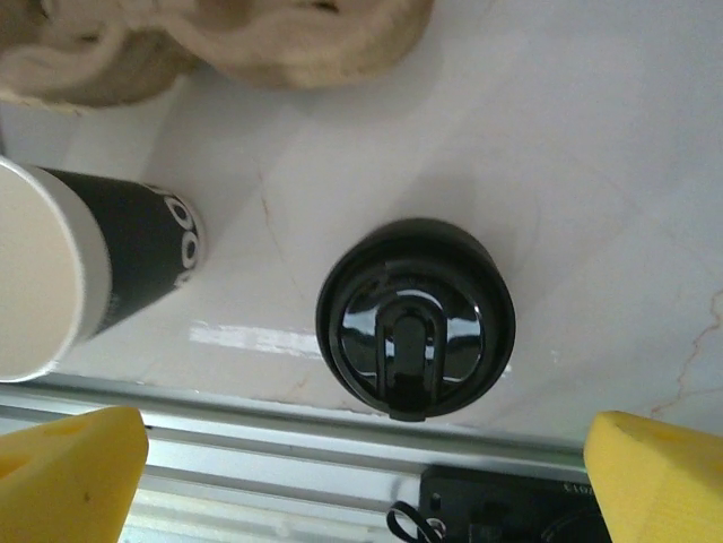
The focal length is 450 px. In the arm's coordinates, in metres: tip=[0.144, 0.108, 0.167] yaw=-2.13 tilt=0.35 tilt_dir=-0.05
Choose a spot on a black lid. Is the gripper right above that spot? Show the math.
Black lid: at (415, 313)
Where the gripper would land: (403, 316)
Gap right in the image ≈ 0.005 m
Gap up in the image ≈ 0.002 m
Image right, in the arm's axes = (cos(yaw), sin(yaw)) = (cos(-2.13), sin(-2.13)) = (-0.531, -0.848)
Image up, in the arm's axes = (-sin(yaw), cos(yaw)) = (0.848, -0.531)
Move = gap right × image right + gap up × image up = 0.005 × (-0.531, -0.848) + 0.002 × (0.848, -0.531) = (-0.001, -0.005) m
Target = tip + move = (0.144, 0.108) + (-0.001, -0.005) = (0.143, 0.103) m
Distance to move = √((-0.001)² + (-0.005)²) = 0.005 m
Lined up (within 0.02 m)? 0.005 < 0.02, so yes
